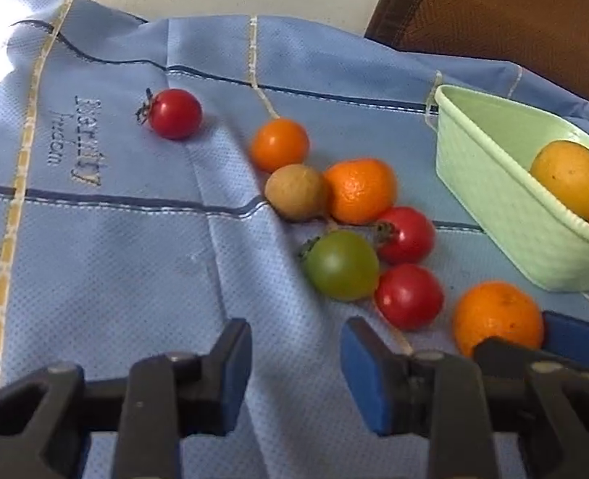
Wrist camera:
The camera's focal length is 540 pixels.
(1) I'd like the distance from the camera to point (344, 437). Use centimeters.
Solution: I'd estimate 17.0 cm.
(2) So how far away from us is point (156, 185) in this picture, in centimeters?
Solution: 24.2 cm from the camera.
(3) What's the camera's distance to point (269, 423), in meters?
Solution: It's roughly 0.166 m from the lens.
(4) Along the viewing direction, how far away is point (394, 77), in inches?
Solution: 16.5 in, roughly.
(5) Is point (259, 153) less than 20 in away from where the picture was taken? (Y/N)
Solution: Y.
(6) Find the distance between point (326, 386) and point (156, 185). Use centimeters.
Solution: Looks like 12.1 cm.
